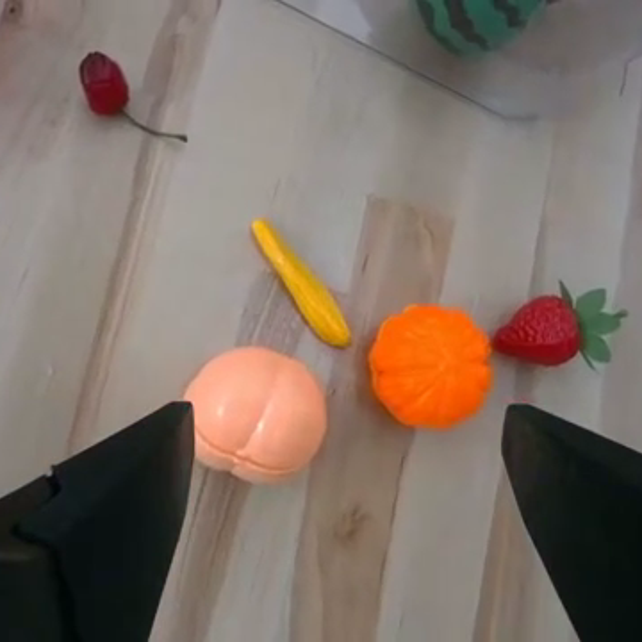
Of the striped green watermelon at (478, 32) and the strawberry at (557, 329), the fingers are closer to the strawberry.
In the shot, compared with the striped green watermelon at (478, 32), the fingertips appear lower.
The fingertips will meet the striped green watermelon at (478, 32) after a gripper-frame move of 6.8 cm right, 9.1 cm up and 18.4 cm forward.
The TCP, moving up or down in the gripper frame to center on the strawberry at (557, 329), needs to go 3.1 cm down.
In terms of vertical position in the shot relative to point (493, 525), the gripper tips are further up.
